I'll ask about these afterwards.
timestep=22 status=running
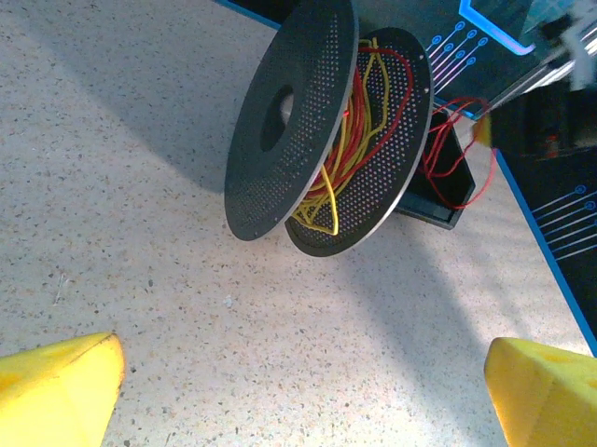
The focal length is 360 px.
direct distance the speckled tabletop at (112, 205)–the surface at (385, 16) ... 55 centimeters
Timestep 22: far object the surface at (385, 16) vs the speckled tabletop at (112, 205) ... the surface at (385, 16)
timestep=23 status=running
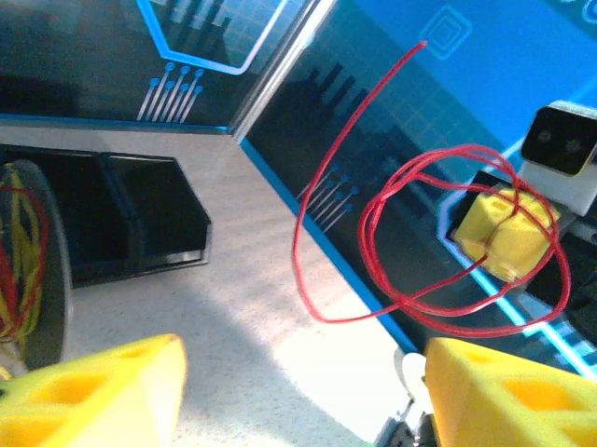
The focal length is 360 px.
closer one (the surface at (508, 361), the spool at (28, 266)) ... the surface at (508, 361)
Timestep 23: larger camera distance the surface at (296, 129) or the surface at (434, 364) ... the surface at (296, 129)
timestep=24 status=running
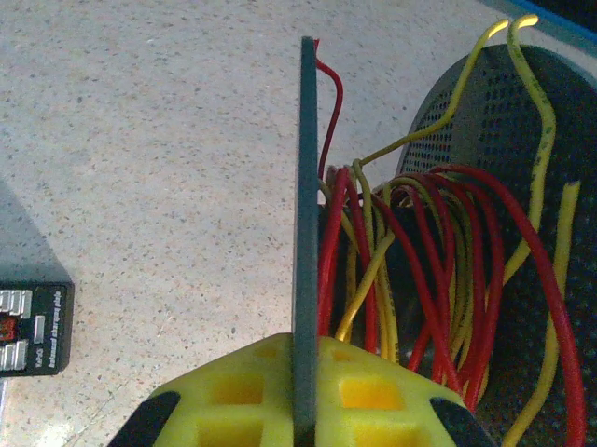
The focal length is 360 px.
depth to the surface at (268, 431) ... 5 centimeters
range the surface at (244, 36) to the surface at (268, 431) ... 35 centimeters
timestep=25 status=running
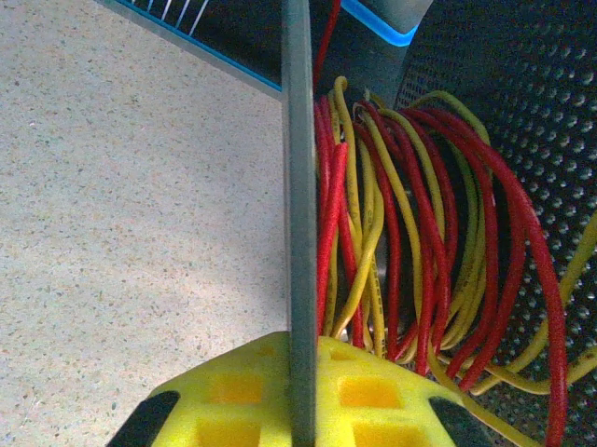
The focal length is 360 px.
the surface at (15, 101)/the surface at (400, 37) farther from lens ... the surface at (400, 37)
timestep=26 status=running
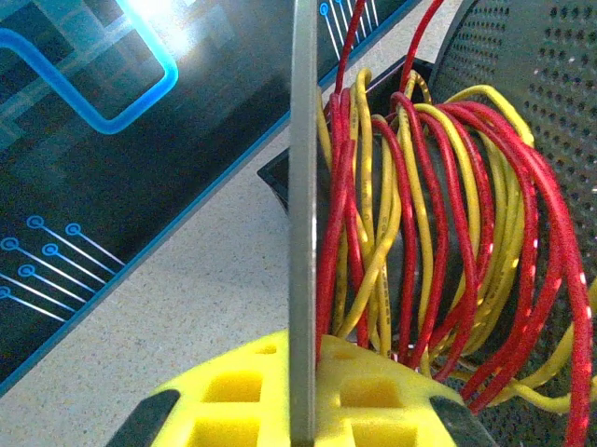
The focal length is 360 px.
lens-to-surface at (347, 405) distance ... 7 centimeters
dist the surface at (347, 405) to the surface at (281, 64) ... 58 centimeters
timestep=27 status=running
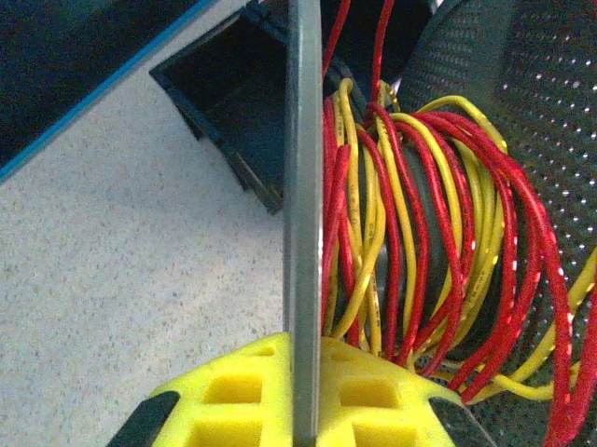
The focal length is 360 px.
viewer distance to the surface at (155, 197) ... 38 centimeters
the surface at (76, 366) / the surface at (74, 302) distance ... 6 centimeters
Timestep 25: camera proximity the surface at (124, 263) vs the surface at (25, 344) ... the surface at (25, 344)
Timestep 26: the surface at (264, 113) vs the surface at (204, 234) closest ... the surface at (204, 234)
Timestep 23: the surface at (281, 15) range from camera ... 77 centimeters
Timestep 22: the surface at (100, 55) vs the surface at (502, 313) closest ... the surface at (100, 55)
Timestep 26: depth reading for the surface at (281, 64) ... 58 centimeters
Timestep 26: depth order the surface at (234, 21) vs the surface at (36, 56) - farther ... the surface at (234, 21)
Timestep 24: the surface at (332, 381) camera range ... 7 centimeters
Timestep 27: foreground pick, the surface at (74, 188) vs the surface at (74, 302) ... the surface at (74, 302)
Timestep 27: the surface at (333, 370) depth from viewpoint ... 7 centimeters
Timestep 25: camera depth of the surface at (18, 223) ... 30 centimeters
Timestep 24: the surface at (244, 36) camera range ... 34 centimeters
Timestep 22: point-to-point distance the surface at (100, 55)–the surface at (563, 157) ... 83 centimeters
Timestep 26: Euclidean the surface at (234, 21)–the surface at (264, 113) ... 14 centimeters
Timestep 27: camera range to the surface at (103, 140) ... 43 centimeters
